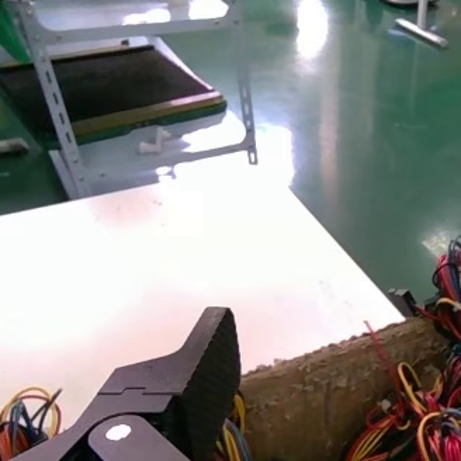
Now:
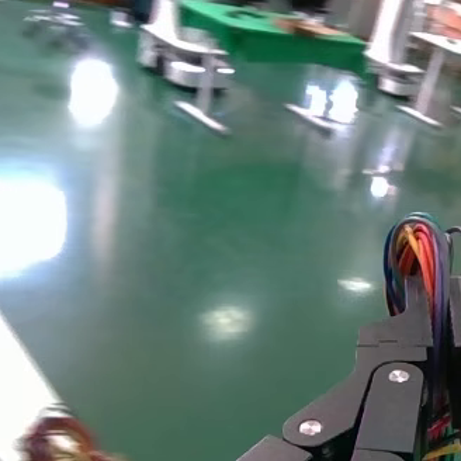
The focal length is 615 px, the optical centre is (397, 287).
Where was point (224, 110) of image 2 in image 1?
[437, 23]
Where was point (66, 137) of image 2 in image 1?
[295, 71]
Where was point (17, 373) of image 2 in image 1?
[335, 257]
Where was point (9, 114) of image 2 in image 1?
[251, 53]
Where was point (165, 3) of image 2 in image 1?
out of view
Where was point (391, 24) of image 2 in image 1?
out of view
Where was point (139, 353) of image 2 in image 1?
[394, 260]
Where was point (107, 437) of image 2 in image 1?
hidden
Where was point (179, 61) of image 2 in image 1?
out of view
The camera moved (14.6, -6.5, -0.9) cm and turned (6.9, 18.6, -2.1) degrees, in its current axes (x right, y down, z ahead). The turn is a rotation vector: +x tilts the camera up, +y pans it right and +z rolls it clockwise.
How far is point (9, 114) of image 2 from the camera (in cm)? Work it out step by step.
In image 1: (251, 53)
Lens distortion: too large to triangulate
Depth by eye ≈ 297.4 cm
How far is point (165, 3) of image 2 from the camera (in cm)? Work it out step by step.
In image 1: out of view, so can't triangulate
Depth by eye ≈ 376.6 cm
